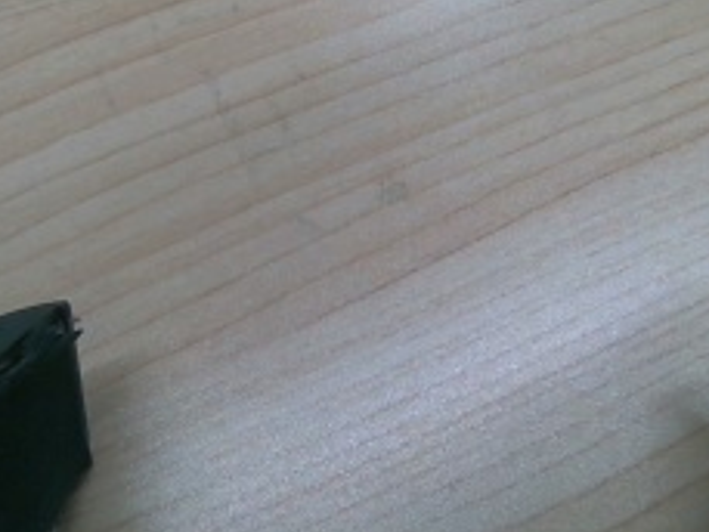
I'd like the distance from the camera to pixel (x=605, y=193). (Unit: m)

approximately 0.118 meters

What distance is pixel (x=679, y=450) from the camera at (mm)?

approximately 98 millimeters

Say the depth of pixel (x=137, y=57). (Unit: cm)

approximately 13.2 centimeters

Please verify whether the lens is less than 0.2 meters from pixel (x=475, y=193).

yes

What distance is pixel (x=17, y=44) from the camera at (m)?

approximately 0.133 meters

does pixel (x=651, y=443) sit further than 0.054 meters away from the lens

yes

